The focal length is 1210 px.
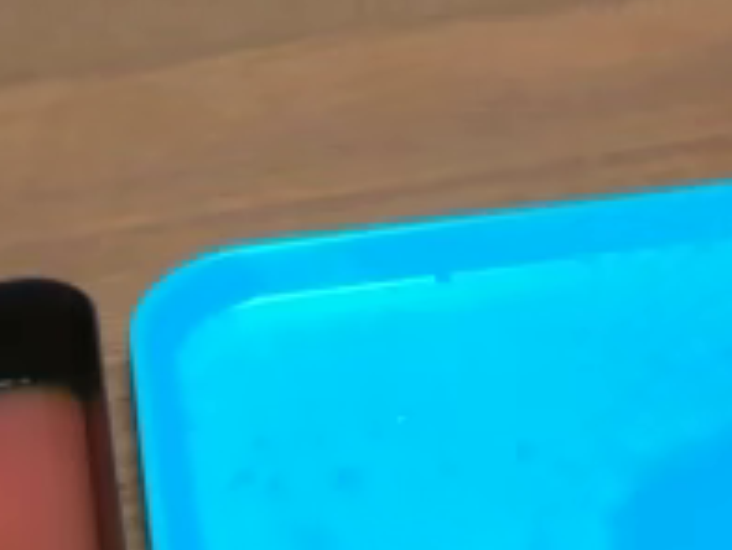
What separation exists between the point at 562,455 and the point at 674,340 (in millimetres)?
68

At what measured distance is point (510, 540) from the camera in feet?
1.090

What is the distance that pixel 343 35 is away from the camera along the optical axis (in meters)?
0.622

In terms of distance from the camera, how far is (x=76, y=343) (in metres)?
0.365

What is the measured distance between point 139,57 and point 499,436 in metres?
0.328

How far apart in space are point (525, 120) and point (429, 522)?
0.813 ft

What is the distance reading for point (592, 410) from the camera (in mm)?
376

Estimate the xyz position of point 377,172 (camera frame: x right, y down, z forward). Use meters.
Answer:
(0.002, -0.042, 0.501)

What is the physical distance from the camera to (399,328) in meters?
0.409

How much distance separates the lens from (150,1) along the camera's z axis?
59.7cm

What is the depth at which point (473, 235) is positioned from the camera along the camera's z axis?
0.439m

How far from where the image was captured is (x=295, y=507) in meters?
0.341

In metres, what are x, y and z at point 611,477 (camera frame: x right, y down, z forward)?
(0.064, 0.055, 0.353)

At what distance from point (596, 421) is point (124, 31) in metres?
0.338

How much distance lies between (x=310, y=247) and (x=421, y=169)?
9.3cm

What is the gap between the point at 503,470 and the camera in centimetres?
35.4

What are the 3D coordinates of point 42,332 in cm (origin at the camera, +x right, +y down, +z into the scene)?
(-10.1, 1.8, 36.6)
